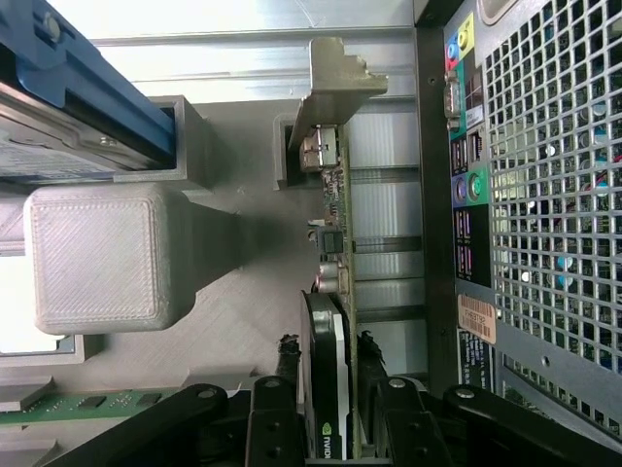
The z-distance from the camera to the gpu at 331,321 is 138 millimeters.
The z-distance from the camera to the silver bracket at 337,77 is 91 millimeters.
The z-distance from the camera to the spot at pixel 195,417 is 88 millimeters.
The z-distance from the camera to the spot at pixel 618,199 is 99 millimeters.
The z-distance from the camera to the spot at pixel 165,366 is 212 millimeters.
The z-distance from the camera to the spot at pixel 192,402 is 94 millimeters.
